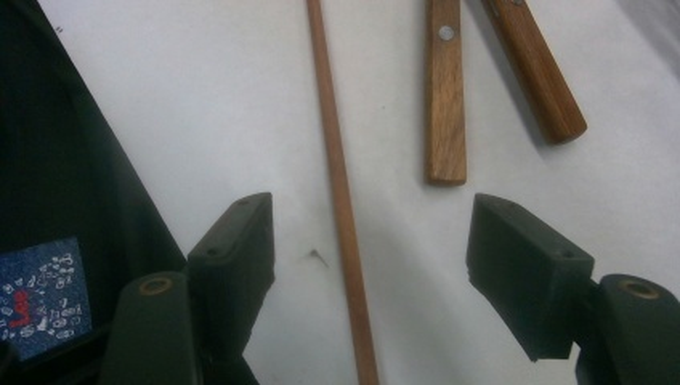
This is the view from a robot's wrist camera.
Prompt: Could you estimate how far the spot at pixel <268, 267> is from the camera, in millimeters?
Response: Estimated at 95 millimeters.

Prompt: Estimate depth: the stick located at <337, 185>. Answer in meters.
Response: It's roughly 0.144 meters from the lens.

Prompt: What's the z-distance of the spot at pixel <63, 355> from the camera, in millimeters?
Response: Around 151 millimeters.

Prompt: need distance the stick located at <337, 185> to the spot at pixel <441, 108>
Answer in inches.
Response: Straight line: 2.0 inches.

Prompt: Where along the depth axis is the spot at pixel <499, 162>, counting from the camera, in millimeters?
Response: About 147 millimeters.

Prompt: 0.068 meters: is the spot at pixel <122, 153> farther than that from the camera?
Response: yes

